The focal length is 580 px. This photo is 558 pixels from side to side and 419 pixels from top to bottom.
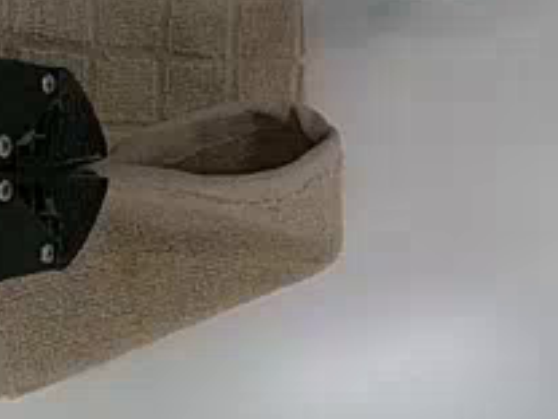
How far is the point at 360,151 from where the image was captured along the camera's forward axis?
31.8cm

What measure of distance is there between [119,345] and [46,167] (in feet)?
0.38

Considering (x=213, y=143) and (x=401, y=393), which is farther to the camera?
(x=401, y=393)

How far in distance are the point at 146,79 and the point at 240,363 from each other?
0.16 m

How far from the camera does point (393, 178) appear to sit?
330 millimetres

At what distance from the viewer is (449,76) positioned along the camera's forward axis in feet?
1.07

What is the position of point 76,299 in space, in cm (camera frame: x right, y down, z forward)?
(-8.4, 3.7, 25.0)

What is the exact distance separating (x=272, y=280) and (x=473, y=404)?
0.21 meters

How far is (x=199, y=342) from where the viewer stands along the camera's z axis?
31.1 cm

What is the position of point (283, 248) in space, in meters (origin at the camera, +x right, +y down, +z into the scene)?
(0.002, 0.017, 0.267)

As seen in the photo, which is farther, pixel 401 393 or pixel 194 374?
pixel 401 393

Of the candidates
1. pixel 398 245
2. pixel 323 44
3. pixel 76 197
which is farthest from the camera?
pixel 398 245

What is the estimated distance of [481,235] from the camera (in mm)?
366

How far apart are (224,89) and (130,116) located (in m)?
0.04

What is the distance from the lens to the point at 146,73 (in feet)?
0.84

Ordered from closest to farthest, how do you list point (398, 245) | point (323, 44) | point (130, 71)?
point (130, 71), point (323, 44), point (398, 245)

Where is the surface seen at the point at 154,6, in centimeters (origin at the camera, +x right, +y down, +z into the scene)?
(-5.4, -8.8, 24.7)

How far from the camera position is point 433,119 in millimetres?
330

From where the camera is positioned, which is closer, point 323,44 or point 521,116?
point 323,44

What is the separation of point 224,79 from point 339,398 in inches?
8.02

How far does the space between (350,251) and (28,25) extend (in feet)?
0.65

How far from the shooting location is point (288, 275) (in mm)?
277

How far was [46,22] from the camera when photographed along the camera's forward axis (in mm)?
234
